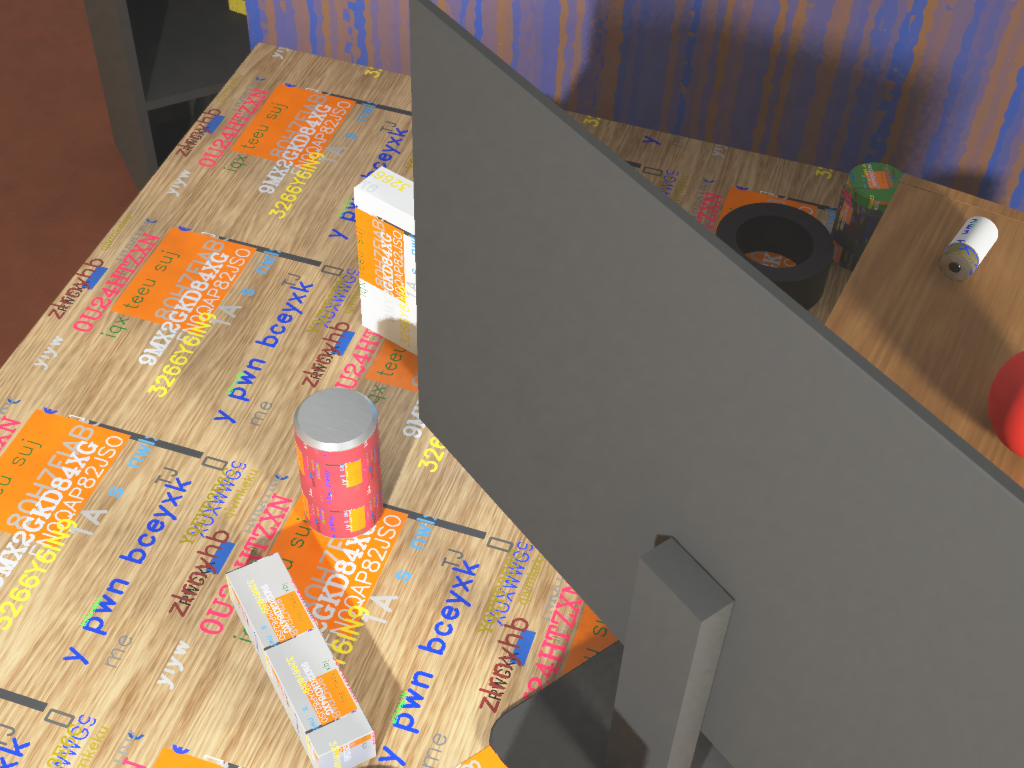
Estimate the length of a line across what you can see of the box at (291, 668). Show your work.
Real span: about 4.8 cm
Edge pixels: (271, 679), (330, 650)
Apparent span = sqrt((330 - 271)^2 + (679 - 650)^2) = 66 px
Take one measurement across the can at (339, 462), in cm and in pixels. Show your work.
Real span: about 6.3 cm
Edge pixels: (299, 467), (379, 459)
Apparent span = sqrt((379 - 299)^2 + (467 - 459)^2) = 80 px
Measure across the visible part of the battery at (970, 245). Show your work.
Real span: about 5.5 cm
Edge pixels: (947, 277), (989, 220)
Apparent span = sqrt((989 - 947)^2 + (277 - 220)^2) = 71 px
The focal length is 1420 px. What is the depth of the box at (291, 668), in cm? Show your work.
Distance = focal length * real span / apparent span = 1420 * 4.8 / 66 = 103.3 cm
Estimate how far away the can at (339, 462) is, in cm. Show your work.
Distance = focal length * real span / apparent span = 1420 * 6.3 / 80 = 111.8 cm
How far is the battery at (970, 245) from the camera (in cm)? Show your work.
Distance = focal length * real span / apparent span = 1420 * 5.5 / 71 = 110.0 cm
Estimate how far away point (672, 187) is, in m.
1.50
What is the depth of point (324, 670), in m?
1.05
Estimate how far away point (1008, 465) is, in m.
0.93
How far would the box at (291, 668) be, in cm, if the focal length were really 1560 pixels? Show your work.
Distance = focal length * real span / apparent span = 1560 * 4.8 / 66 = 113.5 cm
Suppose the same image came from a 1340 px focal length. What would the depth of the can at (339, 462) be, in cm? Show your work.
Distance = focal length * real span / apparent span = 1340 * 6.3 / 80 = 105.5 cm
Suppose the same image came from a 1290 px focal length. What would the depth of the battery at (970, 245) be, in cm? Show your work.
Distance = focal length * real span / apparent span = 1290 * 5.5 / 71 = 99.9 cm
